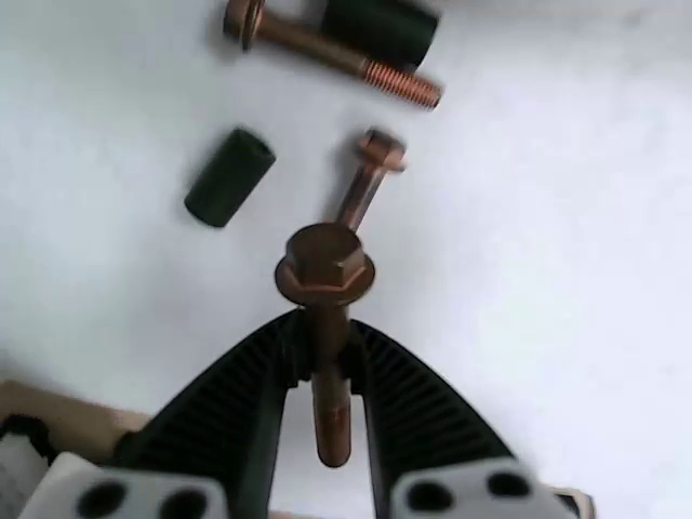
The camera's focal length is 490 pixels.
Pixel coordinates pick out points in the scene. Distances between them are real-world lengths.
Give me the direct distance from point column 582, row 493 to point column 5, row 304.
288 millimetres.
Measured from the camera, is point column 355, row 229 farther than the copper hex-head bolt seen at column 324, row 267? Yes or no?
Yes.
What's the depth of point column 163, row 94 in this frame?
171 millimetres.
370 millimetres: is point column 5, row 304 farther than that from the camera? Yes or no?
No.
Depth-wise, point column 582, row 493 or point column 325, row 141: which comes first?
Point column 325, row 141.
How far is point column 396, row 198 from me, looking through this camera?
189 millimetres.
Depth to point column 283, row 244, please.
196 millimetres.
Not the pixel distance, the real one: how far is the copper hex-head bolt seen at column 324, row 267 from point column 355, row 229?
86 millimetres.
